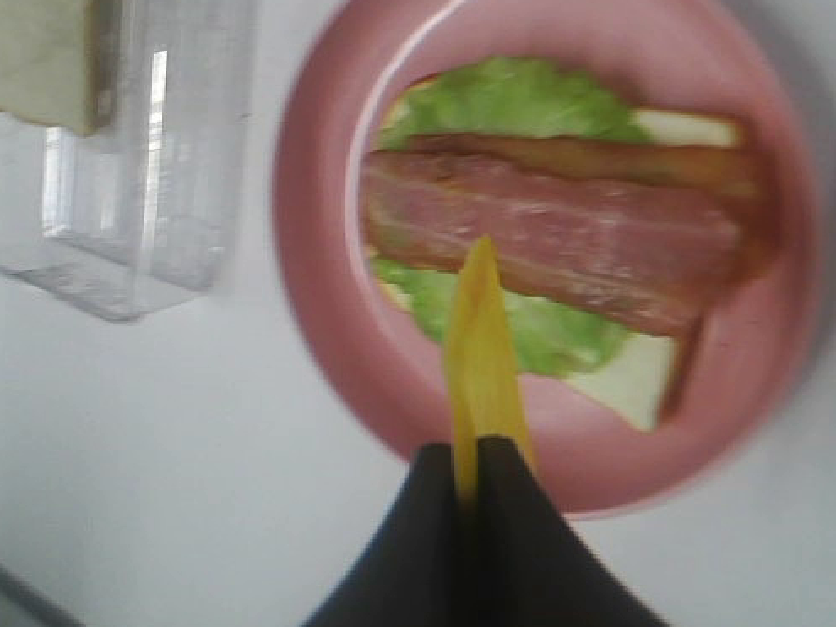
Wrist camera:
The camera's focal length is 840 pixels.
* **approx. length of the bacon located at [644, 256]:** 13 cm.
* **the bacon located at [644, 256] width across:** 4 cm.
